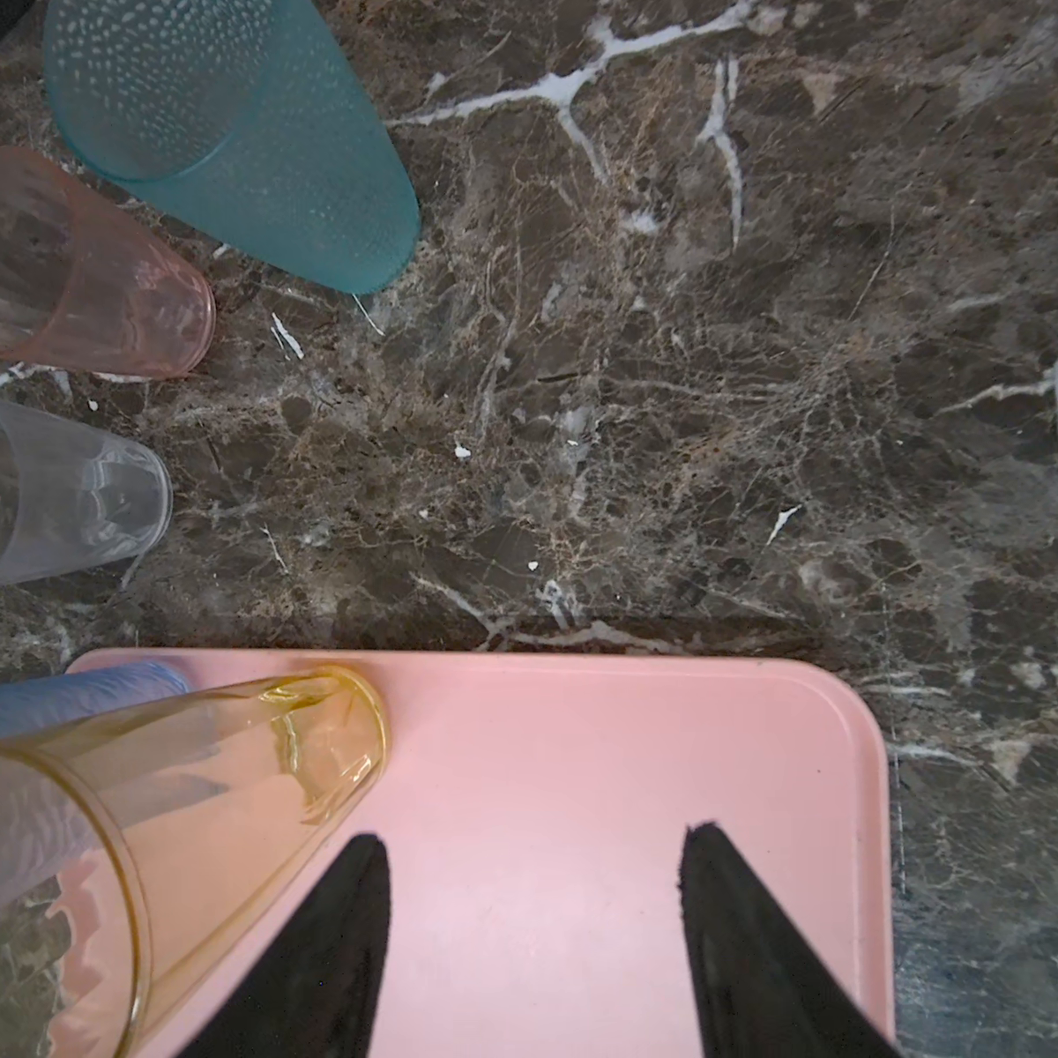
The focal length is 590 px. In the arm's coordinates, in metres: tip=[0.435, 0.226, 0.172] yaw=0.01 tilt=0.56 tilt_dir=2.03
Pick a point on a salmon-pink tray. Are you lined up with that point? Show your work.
Salmon-pink tray: at (607, 733)
Where the gripper would land: (628, 670)
Offset right in the image ≈ -0.010 m
Offset up in the image ≈ -0.025 m
Image right, in the arm's axes = (cos(yaw), sin(yaw)) = (cos(0.01), sin(0.01)) = (1.000, 0.010)
Image up, in the arm's axes = (-sin(yaw), cos(yaw)) = (-0.010, 1.000)
Move = offset right × image right + offset up × image up = -0.010 × (1.000, 0.010) + (-0.025) × (-0.010, 1.000) = (-0.010, -0.025) m
New position = tip + move = (0.435, 0.226) + (-0.010, -0.025) = (0.425, 0.201) m
Length of the move = √((-0.010)² + (-0.025)²) = 0.027 m
Lined up (within 0.02 m)? 0.027 ≥ 0.02, so no
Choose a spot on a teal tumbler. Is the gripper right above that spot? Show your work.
Teal tumbler: at (241, 137)
Where the gripper would land: (628, 670)
Offset right in the image ≈ -0.100 m
Offset up in the image ≈ 0.158 m
Image right, in the arm's axes = (cos(yaw), sin(yaw)) = (cos(0.01), sin(0.01)) = (1.000, 0.010)
Image up, in the arm's axes = (-sin(yaw), cos(yaw)) = (-0.010, 1.000)
Move = offset right × image right + offset up × image up = -0.100 × (1.000, 0.010) + 0.158 × (-0.010, 1.000) = (-0.102, 0.157) m
New position = tip + move = (0.435, 0.226) + (-0.102, 0.157) = (0.333, 0.383) m
Length of the move = √((-0.102)² + 0.157²) = 0.187 m
Lined up (within 0.02 m)? 0.187 ≥ 0.02, so no
